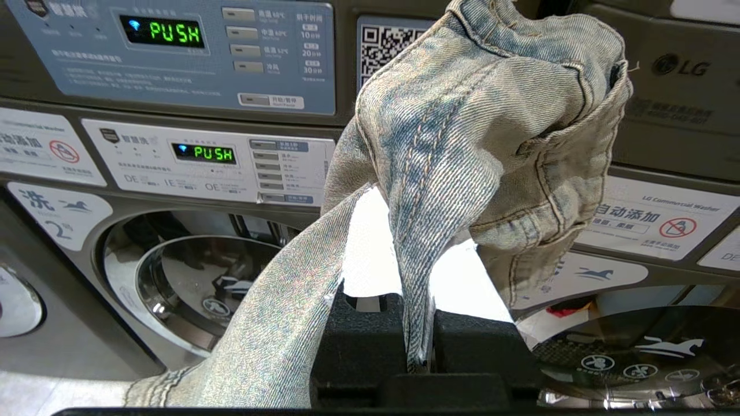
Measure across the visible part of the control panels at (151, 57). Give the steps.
True size ≈ 28.1 cm
Edge pixels: (39, 57), (333, 57)
Size in the image = 333 − 39 = 294 px
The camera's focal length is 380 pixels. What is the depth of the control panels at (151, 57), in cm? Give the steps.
Distance from the camera = focal length × true size / size in the image = 380 × 28.1 / 294 = 36.3 cm
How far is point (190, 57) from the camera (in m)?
0.337
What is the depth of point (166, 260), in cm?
61.6
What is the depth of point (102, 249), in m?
0.598
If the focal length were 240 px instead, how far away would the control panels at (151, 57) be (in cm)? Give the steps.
Distance from the camera = focal length × true size / size in the image = 240 × 28.1 / 294 = 22.9 cm
